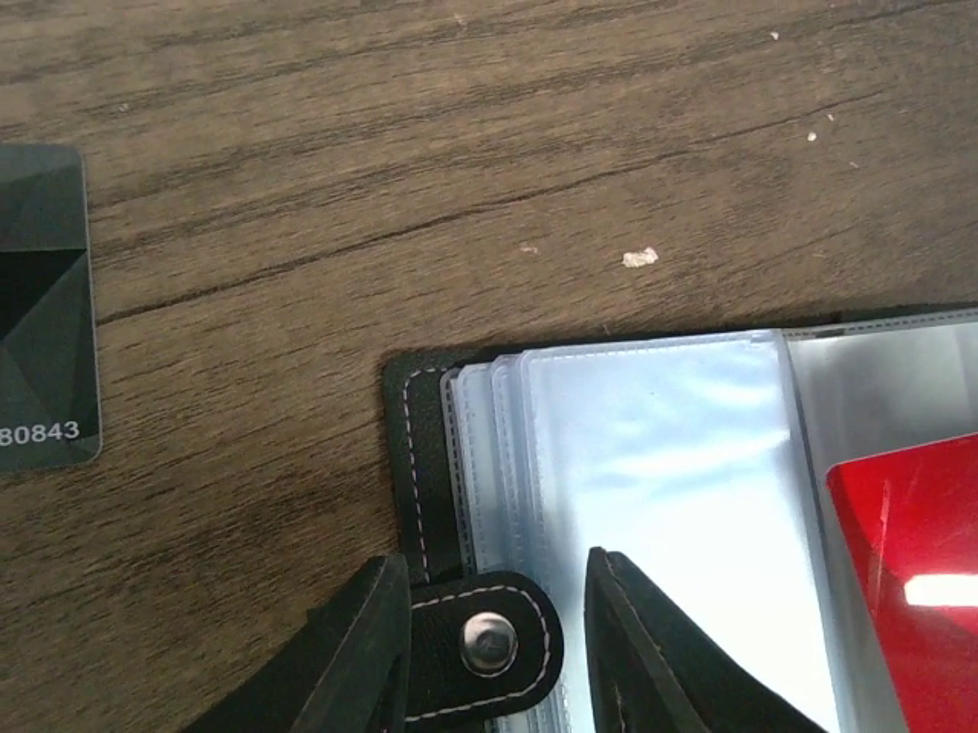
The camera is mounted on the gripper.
Along the direction of approach, how far does the thin black card at 38,306 lie ahead of the tips?

0.8 in forward.

which way to nudge the arm for the red credit card at 902,565, left or right

Right!

How much should the claw move across and up or down to aim at the thin black card at 38,306?

About 2.9 in left and 1.6 in up.

